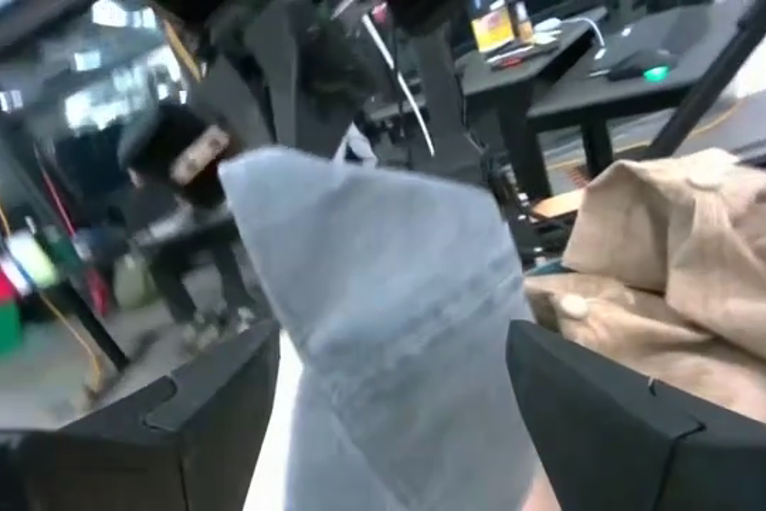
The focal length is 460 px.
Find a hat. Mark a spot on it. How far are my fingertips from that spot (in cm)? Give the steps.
Where the fingertips would meet: at (398, 340), depth ≈ 11.0 cm
Hat: at (690, 220), depth ≈ 28.0 cm
Forward = object depth - fingertip depth = 28.0 - 11.0 = 17.0 cm
Right of the fingertips ≈ 19.5 cm
Down from the fingertips ≈ -4.3 cm
Total distance = sqrt(forward^2 + right^2 + down^2) = sqrt(17.0^2 + 19.5^2 + (-4.3)^2) = 26.2 cm
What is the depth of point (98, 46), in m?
3.374
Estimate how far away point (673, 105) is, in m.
0.853
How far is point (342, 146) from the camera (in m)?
0.201
